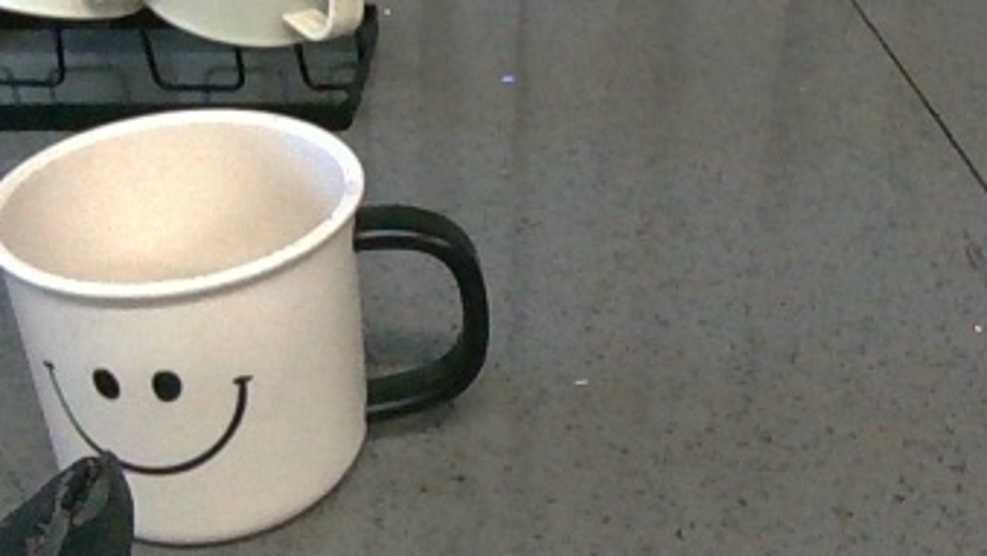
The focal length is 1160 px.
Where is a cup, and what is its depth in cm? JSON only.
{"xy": [173, 248], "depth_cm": 33.2}
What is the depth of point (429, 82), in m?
0.567
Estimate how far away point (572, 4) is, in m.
0.660
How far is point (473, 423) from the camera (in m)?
0.343
